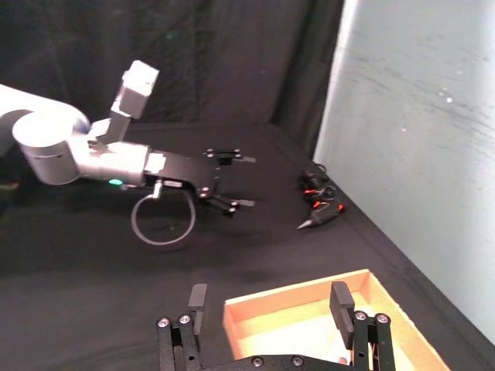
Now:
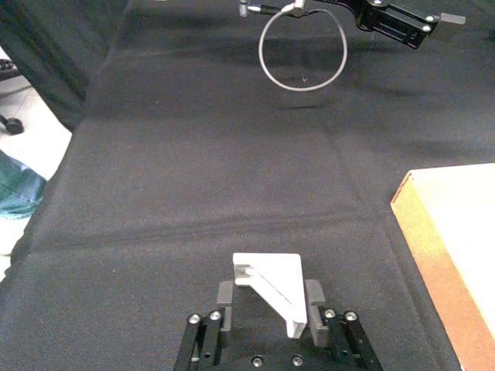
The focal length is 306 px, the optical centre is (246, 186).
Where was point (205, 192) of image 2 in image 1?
[87, 332]
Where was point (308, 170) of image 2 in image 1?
[168, 303]
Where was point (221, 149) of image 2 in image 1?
[103, 293]
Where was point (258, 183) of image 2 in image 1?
[130, 319]
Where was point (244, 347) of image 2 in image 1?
out of view
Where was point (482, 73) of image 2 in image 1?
[290, 215]
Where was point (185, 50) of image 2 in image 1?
[78, 206]
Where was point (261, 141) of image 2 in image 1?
[135, 282]
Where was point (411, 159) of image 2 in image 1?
[240, 285]
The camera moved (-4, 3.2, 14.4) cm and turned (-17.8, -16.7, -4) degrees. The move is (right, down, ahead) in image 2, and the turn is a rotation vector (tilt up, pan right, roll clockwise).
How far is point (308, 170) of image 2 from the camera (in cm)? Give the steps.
Match in image 1: (168, 303)
Lens distortion: small
Without the rotation = (168, 303) rotated by (17.8, 16.7, 4) degrees = (257, 198)
Parallax in x = 257 - 308 = -51 px
Pixels from centre = 257 - 246 = 11 px
Depth = (focal length * move right - pixels from centre * move ahead) / parallax = (306 * (-4) - 11 * 14.4) / (-51) = (-1224 - 158.4) / (-51) = -1382.4 / (-51) = 27.1 cm
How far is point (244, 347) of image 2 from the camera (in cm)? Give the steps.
Match in image 1: out of view, so can't triangulate
Estimated depth ~ 18.3 cm
